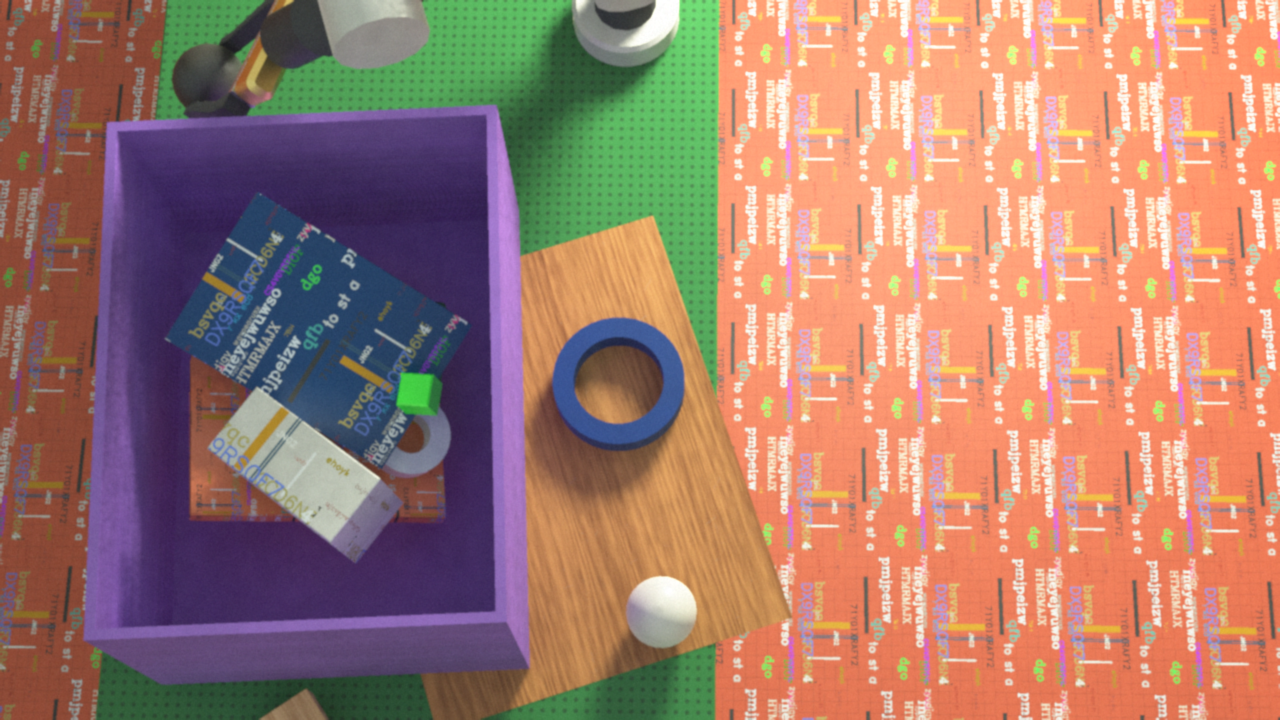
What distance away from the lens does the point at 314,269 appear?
1.512 meters

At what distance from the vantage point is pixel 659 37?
1730 millimetres

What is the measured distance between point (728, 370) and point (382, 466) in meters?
0.909

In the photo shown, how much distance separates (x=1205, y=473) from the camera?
7.664 feet

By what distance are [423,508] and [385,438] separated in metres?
0.070

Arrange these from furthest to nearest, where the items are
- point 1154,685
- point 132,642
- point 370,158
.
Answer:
1. point 1154,685
2. point 370,158
3. point 132,642

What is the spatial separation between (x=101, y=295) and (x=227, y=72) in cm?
25.7

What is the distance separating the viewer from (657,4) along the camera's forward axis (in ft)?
5.701

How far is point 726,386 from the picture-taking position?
7.809ft

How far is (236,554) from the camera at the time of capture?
162.8 cm

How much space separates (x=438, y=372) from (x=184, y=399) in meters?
0.269

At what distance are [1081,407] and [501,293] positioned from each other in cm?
109.8

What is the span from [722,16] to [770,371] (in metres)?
0.482

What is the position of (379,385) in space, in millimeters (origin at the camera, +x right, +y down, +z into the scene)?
(-203, 20, 1527)

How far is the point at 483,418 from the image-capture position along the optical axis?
1.659 meters

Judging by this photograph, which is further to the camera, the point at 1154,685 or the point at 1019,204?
the point at 1019,204

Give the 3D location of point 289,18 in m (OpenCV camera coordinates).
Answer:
(-0.265, -0.258, 1.487)

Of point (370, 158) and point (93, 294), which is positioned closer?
point (370, 158)

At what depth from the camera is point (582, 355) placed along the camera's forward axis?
1655 millimetres

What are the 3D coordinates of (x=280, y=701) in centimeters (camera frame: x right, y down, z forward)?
(-29.2, 27.7, 159.4)

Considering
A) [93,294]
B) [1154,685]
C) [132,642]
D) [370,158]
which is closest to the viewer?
[132,642]

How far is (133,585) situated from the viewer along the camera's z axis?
1.499 meters

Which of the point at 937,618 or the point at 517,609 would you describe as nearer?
the point at 517,609
